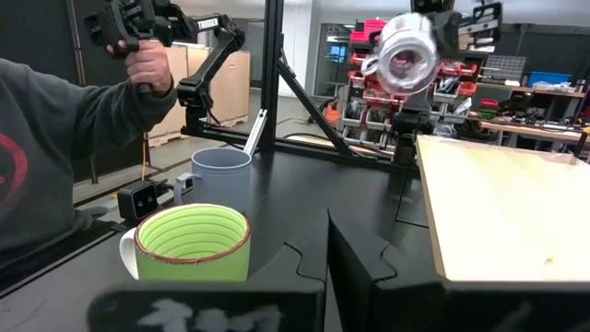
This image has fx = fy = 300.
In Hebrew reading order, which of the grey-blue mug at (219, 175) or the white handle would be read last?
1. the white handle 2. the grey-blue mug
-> 1. the white handle
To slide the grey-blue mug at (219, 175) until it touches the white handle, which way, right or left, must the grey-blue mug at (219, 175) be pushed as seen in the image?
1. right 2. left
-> 2. left
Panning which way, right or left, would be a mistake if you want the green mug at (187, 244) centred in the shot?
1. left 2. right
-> 2. right
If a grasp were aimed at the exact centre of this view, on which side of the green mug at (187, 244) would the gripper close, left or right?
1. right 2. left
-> 1. right
